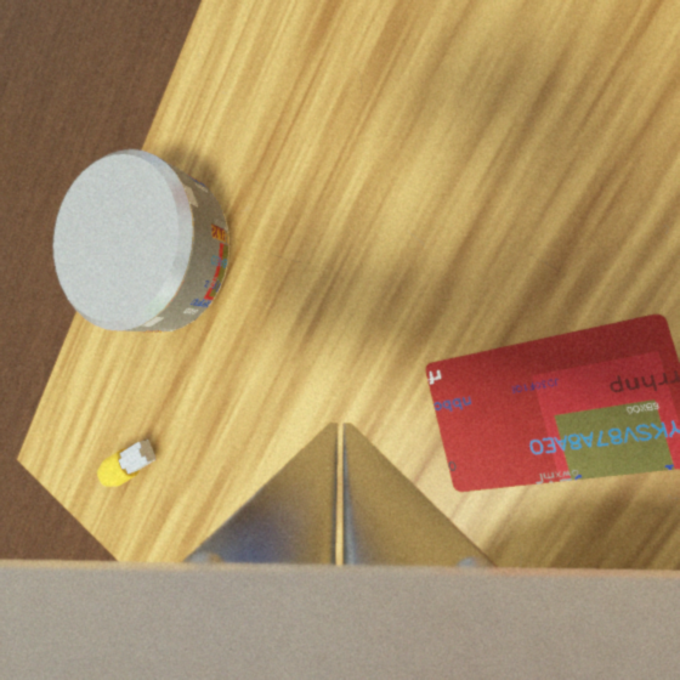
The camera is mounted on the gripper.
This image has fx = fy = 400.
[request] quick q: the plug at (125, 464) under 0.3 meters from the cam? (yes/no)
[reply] Yes
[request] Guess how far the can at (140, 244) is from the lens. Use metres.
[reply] 0.180
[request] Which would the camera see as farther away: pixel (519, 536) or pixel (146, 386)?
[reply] pixel (146, 386)
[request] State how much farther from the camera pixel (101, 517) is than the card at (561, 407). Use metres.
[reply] 0.081
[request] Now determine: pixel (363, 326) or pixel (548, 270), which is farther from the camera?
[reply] pixel (363, 326)
